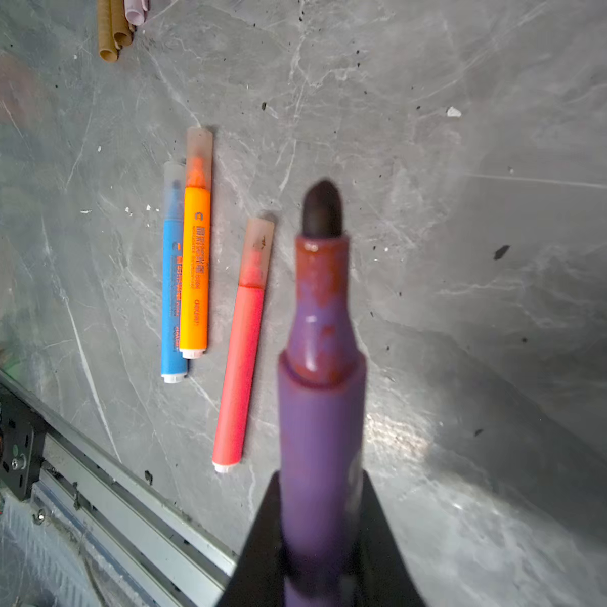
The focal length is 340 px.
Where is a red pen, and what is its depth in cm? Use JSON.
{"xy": [243, 347], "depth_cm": 18.9}
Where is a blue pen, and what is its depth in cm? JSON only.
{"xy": [173, 278], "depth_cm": 21.8}
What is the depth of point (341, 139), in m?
0.17
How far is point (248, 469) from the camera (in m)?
0.20
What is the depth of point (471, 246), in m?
0.14
